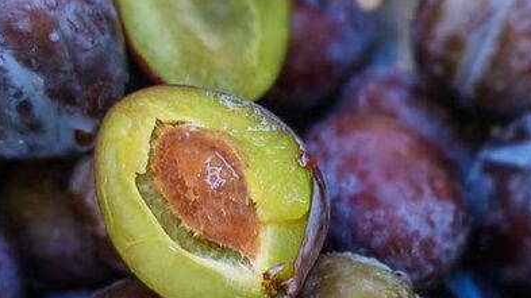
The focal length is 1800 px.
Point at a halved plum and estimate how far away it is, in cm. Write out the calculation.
Position in the image: (210, 201)
Edge pixels: (114, 107), (299, 286)
Size in the image = √((299 − 114)² + (286 − 107)²) = 257 px
True size ≈ 4.4 cm
Depth = focal length × true size / size in the image = 1800 × 4.4 / 257 = 30.8 cm
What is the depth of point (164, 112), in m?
0.309
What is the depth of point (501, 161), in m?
0.362
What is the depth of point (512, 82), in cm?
36.9
